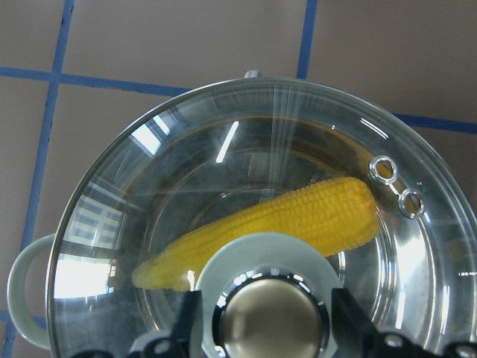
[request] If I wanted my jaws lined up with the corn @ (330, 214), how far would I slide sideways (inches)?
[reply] 1.9 in to the right.
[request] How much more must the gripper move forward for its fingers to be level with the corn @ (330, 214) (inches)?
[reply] 2.9 in.
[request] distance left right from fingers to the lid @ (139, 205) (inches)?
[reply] Roughly 3.1 in to the left for the lid @ (139, 205).
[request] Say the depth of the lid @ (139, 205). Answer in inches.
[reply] Estimated at 9.1 in.
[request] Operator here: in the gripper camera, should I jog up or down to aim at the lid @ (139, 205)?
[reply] Go up.
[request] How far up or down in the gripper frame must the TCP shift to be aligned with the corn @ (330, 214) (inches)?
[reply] It's 1.1 in up.
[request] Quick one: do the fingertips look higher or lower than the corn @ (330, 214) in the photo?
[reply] In the photo, the fingertips appear lower than the corn @ (330, 214).
